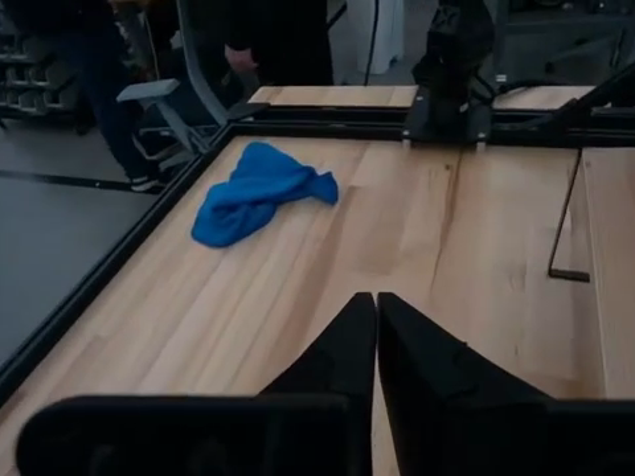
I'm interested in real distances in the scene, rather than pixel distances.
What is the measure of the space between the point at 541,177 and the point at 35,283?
7.075 feet

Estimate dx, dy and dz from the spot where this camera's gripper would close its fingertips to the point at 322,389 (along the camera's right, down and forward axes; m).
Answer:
(-0.015, 0.001, -0.049)

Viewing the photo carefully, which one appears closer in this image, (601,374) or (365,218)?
(601,374)

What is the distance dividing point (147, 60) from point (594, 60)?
2.487 metres

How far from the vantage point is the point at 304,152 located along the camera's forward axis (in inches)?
27.75

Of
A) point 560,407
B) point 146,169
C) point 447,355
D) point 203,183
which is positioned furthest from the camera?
point 146,169

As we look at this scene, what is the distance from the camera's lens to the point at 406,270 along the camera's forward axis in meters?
0.477

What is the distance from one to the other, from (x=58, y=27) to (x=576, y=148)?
1.840m

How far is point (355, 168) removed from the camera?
25.30 inches

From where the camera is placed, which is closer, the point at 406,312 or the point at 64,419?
the point at 64,419

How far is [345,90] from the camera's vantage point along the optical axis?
836mm

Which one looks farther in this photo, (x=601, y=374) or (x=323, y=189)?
(x=323, y=189)

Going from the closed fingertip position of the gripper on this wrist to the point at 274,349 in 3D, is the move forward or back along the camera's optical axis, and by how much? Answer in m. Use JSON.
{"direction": "forward", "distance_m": 0.323}

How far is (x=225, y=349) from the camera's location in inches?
17.45

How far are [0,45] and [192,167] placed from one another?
313.5 cm

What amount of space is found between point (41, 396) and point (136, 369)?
98 millimetres

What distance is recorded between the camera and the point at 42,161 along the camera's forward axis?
290.6 centimetres

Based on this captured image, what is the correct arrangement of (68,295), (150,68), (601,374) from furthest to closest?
(150,68)
(68,295)
(601,374)

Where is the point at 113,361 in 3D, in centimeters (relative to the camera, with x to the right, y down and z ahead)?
(-21.5, 13.1, 45.9)

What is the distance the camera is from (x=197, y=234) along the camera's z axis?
1.913 ft

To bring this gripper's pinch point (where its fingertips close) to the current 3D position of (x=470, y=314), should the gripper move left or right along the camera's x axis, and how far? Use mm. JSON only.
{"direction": "right", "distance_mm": 137}

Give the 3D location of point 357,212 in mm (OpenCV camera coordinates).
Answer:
(54, -34, 568)

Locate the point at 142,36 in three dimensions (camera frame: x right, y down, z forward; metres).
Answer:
(-0.742, -0.856, 1.850)

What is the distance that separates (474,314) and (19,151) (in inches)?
139.73

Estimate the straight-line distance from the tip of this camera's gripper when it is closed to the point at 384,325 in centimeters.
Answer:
2.4

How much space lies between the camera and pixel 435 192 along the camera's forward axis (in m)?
0.568

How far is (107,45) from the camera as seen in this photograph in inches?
68.85
